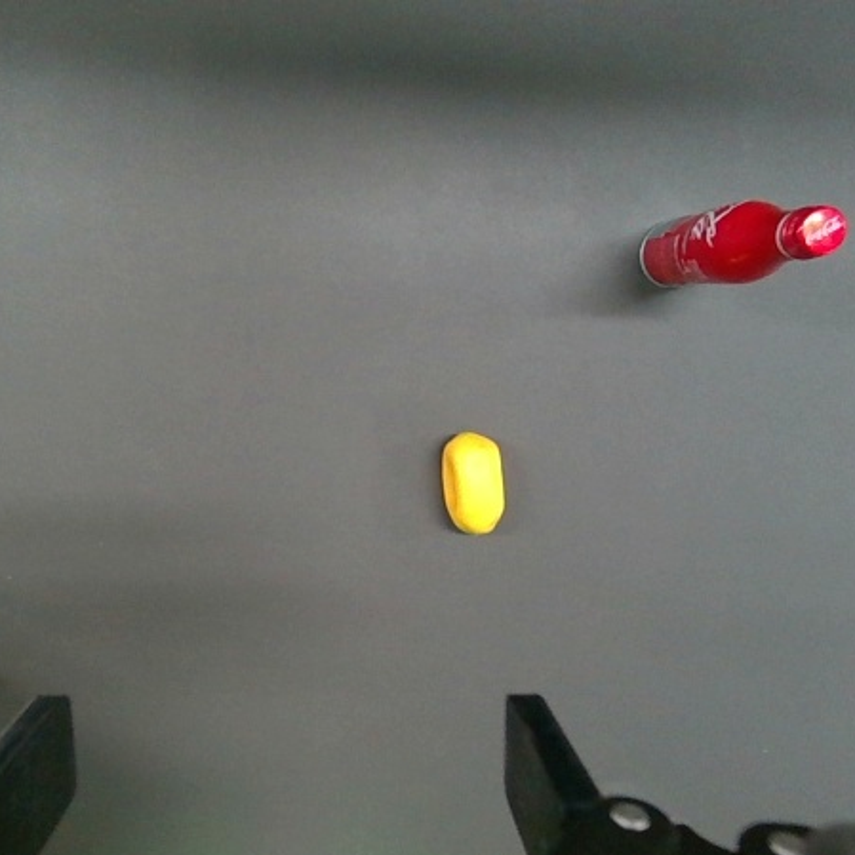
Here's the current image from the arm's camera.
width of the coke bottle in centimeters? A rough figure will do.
5 cm
